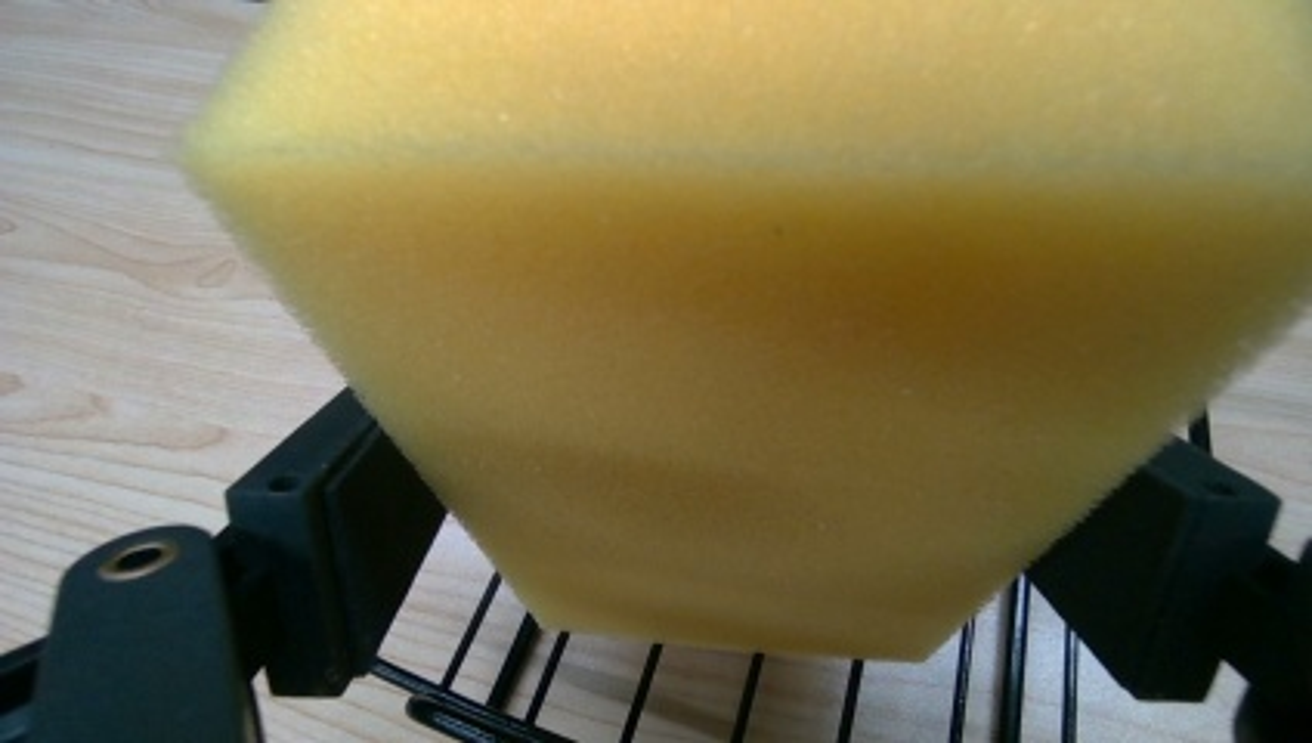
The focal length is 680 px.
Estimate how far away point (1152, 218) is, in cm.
3.2
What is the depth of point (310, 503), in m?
0.07
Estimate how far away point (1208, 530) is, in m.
0.06
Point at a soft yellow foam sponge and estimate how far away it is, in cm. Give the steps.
Location: (775, 338)
Opposite edges: (310, 329), (1285, 329)
Size in the image = 1285 - 310 = 975 px
True size: about 5.9 cm
Depth = focal length * true size / size in the image = 680 * 5.9 / 975 = 4.1 cm
